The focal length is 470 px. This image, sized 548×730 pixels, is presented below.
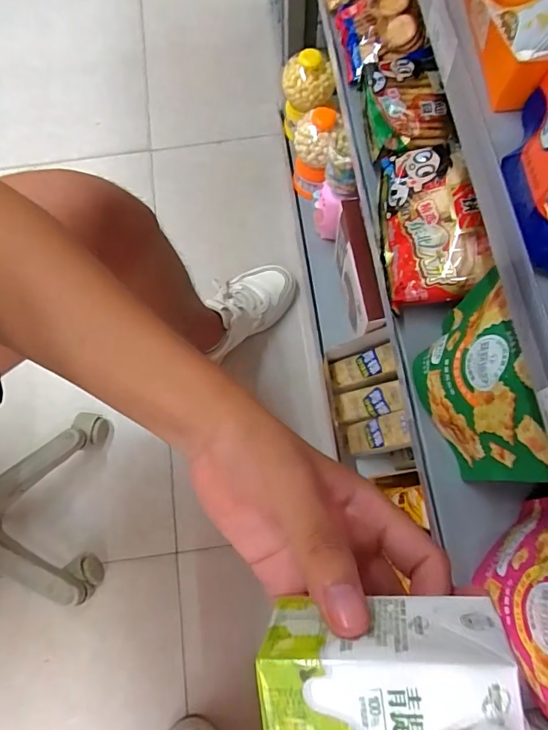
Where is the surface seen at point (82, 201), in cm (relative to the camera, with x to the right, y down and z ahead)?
(-14.1, -12.0, 34.3)

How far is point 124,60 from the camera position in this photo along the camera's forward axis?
1128 millimetres

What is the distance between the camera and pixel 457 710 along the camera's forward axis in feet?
0.469

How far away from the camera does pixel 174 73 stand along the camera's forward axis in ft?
3.654

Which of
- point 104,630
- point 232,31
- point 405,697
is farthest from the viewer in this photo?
point 232,31

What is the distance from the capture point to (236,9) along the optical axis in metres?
1.150

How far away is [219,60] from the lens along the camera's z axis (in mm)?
1112

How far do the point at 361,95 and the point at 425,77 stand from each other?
0.071m

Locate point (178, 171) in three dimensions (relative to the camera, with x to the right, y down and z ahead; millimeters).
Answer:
(-198, -402, 968)

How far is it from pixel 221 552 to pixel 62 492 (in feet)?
0.971

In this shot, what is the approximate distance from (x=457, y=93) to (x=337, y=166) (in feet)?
1.257

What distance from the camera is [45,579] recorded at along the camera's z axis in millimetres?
679

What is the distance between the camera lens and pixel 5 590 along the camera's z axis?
76.7cm

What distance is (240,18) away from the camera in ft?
3.756

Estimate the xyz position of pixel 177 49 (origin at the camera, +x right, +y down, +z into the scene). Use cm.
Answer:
(-23.4, -76.2, 112.7)

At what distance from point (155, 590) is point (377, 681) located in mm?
705

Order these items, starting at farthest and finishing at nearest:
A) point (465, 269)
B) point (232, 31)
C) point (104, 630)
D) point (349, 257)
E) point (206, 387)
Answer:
point (232, 31) > point (104, 630) > point (349, 257) > point (465, 269) > point (206, 387)

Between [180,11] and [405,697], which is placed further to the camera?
[180,11]

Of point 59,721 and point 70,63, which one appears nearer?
point 59,721

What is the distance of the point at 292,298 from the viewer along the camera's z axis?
867 mm

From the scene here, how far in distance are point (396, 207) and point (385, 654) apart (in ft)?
1.391

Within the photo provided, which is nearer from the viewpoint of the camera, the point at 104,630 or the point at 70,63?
the point at 104,630

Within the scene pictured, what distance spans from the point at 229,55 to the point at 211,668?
4.140 ft
